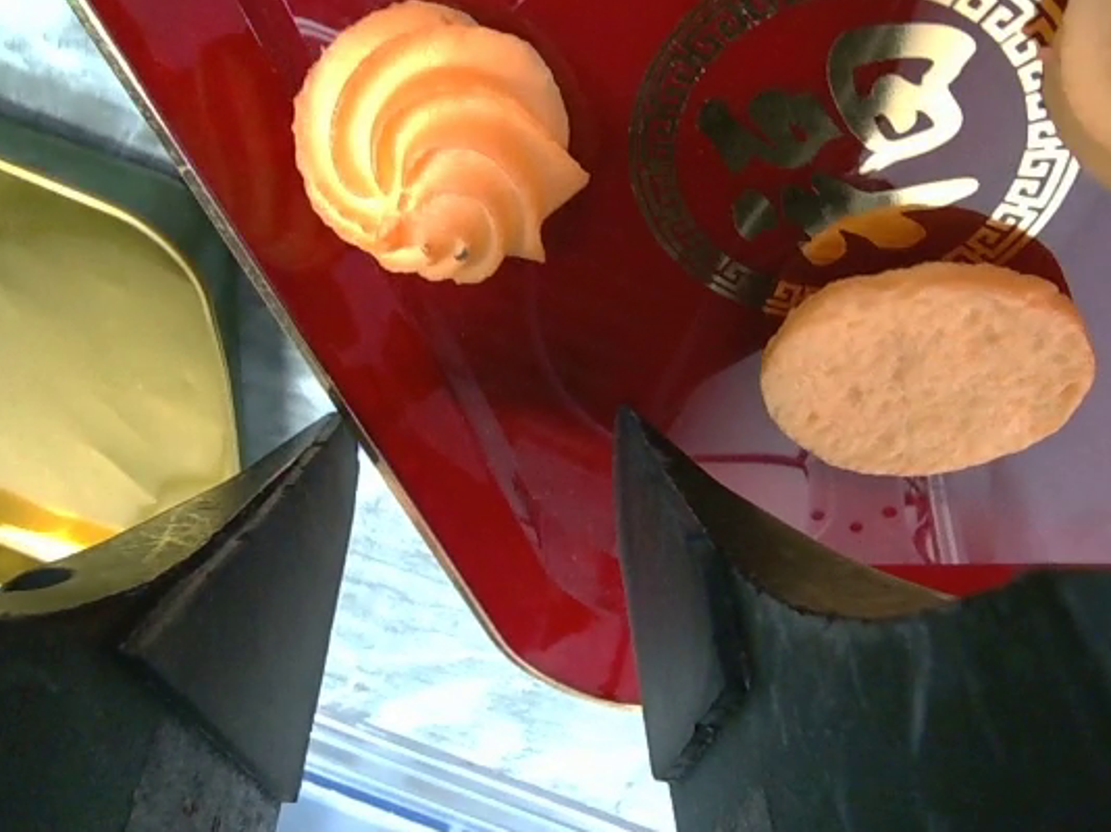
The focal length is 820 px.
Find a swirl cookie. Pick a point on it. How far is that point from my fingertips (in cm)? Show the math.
Where the fingertips would meet: pixel (481, 430), depth ≈ 14.9 cm
Swirl cookie: pixel (433, 123), depth ≈ 10.6 cm
Ahead = object depth − fingertip depth = 10.6 − 14.9 = -4.3 cm
Right of the fingertips ≈ -0.5 cm
Down from the fingertips ≈ -4.5 cm
Total distance = √(ahead² + right² + down²) = √((-4.3)² + (-0.5)² + (-4.5)²) = 6.2 cm
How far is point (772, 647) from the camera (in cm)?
5.4
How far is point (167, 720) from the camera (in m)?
0.070
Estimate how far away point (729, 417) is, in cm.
14.2
